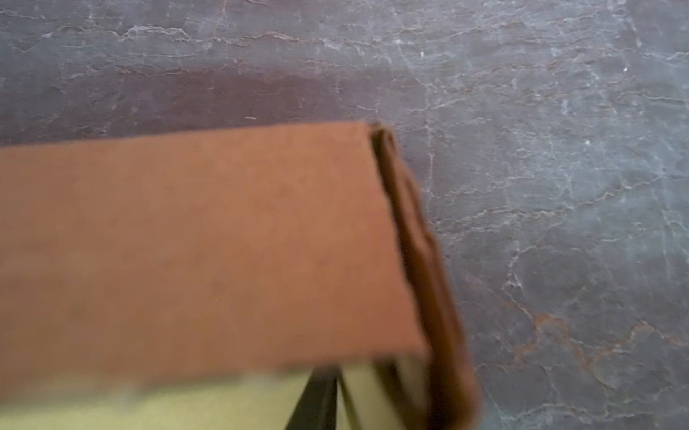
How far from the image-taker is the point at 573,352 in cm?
17.0

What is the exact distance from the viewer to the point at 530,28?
0.720 ft

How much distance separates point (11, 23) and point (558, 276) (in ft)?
1.168

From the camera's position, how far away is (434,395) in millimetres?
79

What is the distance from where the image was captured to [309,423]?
0.074m

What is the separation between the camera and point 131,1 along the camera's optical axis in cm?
23.2

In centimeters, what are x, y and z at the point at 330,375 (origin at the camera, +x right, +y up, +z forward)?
(-0.3, -3.4, 8.8)

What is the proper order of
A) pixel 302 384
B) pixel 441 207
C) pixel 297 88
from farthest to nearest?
1. pixel 297 88
2. pixel 441 207
3. pixel 302 384

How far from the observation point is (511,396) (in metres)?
0.167

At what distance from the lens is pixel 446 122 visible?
20.3 centimetres

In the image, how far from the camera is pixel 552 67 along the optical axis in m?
0.211

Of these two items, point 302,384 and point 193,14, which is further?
point 193,14

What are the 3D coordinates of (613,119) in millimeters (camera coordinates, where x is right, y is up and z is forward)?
(164, 55, 201)

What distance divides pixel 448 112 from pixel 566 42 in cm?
9.9

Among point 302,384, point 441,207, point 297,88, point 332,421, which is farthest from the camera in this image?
point 297,88

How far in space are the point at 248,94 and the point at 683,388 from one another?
26.3 centimetres

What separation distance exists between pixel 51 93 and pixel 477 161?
252mm

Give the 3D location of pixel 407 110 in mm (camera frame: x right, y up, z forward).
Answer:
(38, 59, 206)

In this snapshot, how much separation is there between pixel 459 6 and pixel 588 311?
19.1cm

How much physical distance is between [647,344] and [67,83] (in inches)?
13.44

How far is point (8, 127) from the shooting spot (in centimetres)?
20.9

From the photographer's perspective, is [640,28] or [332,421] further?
[640,28]

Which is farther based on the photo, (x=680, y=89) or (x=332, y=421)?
(x=680, y=89)
